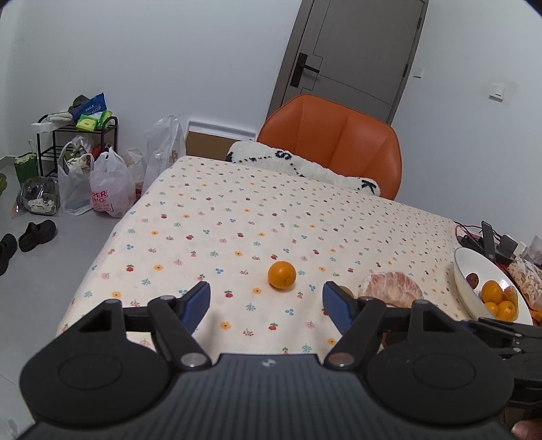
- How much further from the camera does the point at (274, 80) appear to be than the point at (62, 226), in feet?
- approximately 1.0 ft
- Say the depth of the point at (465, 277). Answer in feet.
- approximately 1.1 ft
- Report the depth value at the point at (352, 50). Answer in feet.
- approximately 4.3 ft
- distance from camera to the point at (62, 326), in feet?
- approximately 0.4 ft
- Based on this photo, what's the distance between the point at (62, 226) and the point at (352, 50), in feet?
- approximately 7.0 ft
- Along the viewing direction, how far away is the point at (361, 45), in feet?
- approximately 4.2 ft
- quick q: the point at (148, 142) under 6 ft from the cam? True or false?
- true
